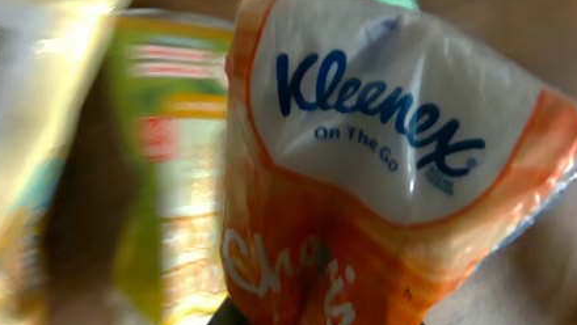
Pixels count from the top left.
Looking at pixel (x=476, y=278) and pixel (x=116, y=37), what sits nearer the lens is pixel (x=116, y=37).
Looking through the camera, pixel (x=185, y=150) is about 14.9 cm away.
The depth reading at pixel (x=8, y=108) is 13.6 cm.
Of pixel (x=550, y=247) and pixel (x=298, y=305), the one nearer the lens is pixel (x=298, y=305).
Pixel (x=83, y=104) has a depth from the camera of 19.5 cm.
